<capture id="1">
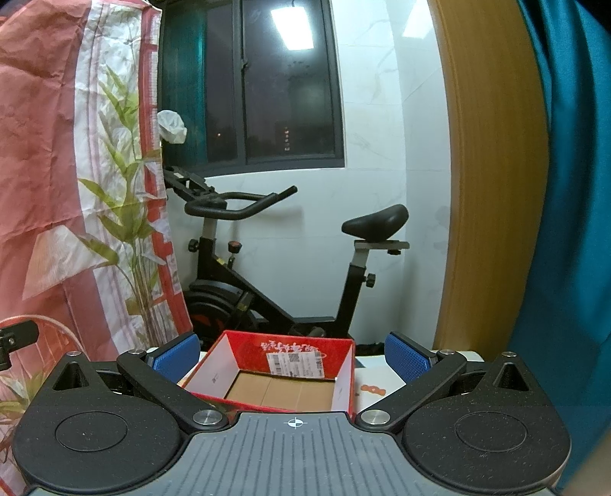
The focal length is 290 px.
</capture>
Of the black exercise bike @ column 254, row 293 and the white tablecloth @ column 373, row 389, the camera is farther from the black exercise bike.
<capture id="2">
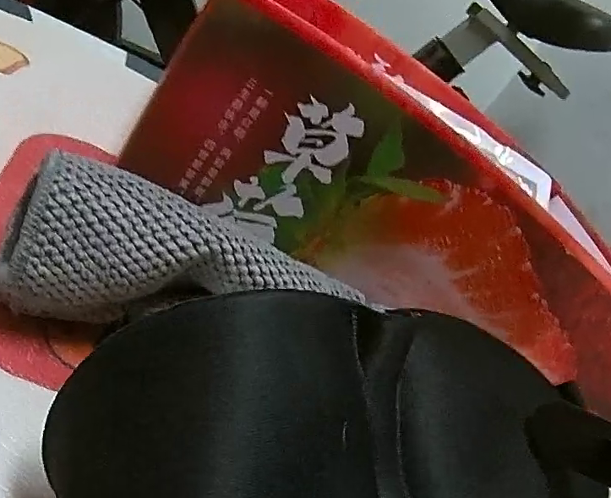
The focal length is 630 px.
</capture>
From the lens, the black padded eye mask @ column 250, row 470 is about 4.8 inches away.
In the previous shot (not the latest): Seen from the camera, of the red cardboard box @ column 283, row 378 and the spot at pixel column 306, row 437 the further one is the red cardboard box @ column 283, row 378.
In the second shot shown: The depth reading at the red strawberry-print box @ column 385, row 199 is 10.0 inches.
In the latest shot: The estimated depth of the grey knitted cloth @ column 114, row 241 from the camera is 7.6 inches.
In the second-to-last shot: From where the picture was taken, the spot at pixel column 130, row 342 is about 28.2 inches away.
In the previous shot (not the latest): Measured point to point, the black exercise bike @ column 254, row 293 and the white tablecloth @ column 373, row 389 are 25.3 inches apart.
